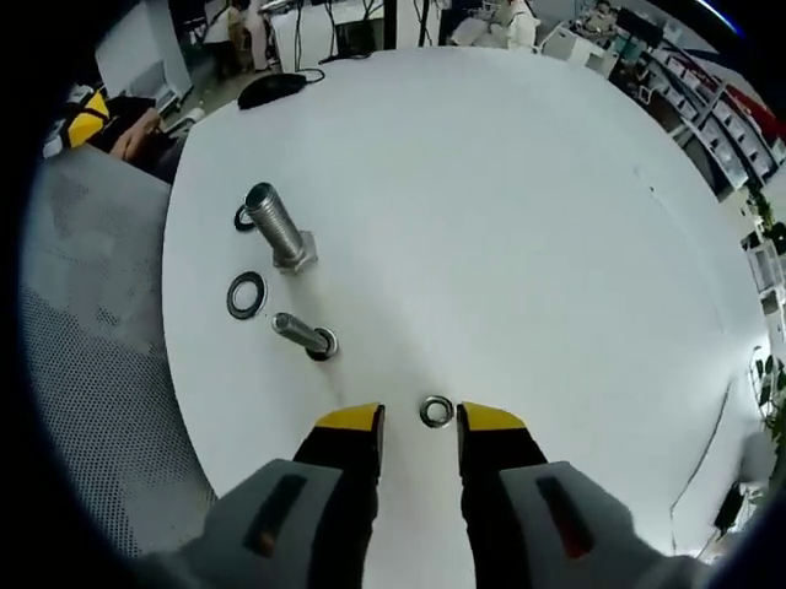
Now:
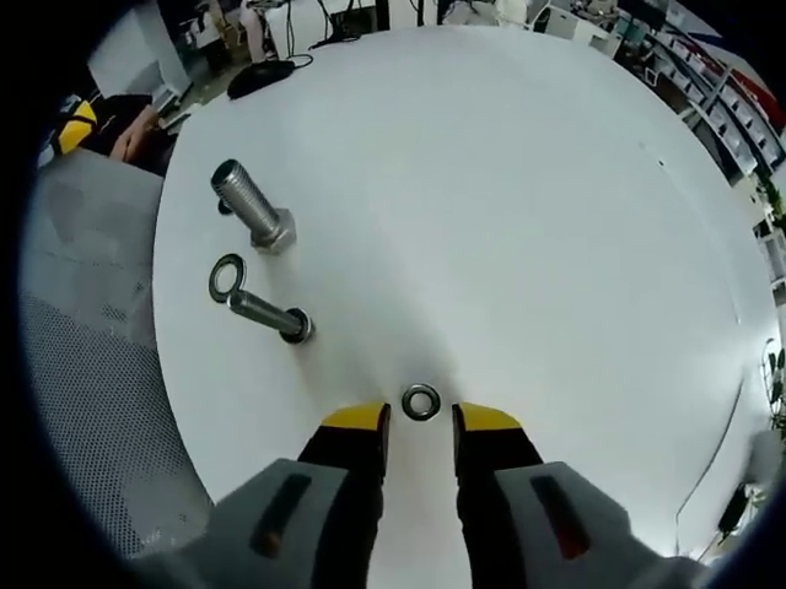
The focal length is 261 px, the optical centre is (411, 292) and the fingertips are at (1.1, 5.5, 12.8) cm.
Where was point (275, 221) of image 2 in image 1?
[299, 244]
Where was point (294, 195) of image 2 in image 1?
[310, 214]
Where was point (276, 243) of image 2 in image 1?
[300, 265]
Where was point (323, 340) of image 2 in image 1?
[346, 357]
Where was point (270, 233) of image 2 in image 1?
[295, 256]
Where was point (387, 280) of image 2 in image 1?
[405, 303]
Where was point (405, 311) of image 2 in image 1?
[421, 330]
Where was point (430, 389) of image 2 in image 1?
[445, 400]
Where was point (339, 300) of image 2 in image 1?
[362, 320]
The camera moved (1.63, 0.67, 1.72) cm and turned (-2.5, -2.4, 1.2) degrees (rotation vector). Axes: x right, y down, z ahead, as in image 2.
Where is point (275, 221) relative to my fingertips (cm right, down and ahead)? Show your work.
Match in image 1: (299, 244)
Lens distortion: too large to triangulate
Estimated depth: about 13.5 cm
Right of the camera: about -8.0 cm
Down from the camera: about -4.2 cm
From the fingertips = (right, down, depth) - fingertips = (-8.0, -4.2, 13.5) - (1.1, 5.5, 12.8) = (-9.1, -9.7, 0.7) cm
Between the fingers? no
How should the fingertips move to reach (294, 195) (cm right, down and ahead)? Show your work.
Match in image 1: (310, 214)
Lens distortion: too large to triangulate
Estimated depth: about 16.5 cm
Right of the camera: about -8.5 cm
Down from the camera: about -7.0 cm
From the fingertips = (right, down, depth) - fingertips = (-8.5, -7.0, 16.5) - (1.1, 5.5, 12.8) = (-9.6, -12.5, 3.7) cm
Between the fingers? no
